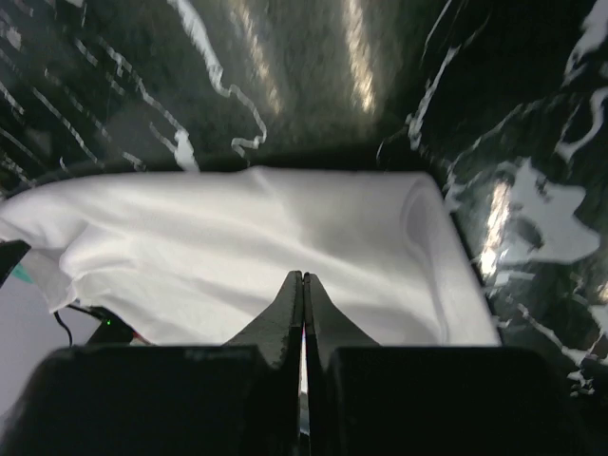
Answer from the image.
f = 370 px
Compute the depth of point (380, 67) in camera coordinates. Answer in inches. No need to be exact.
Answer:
3 inches
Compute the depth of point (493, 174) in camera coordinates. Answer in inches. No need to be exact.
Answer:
4 inches
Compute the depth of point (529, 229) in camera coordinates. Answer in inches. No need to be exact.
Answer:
4 inches
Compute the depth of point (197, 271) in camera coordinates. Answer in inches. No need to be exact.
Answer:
9 inches
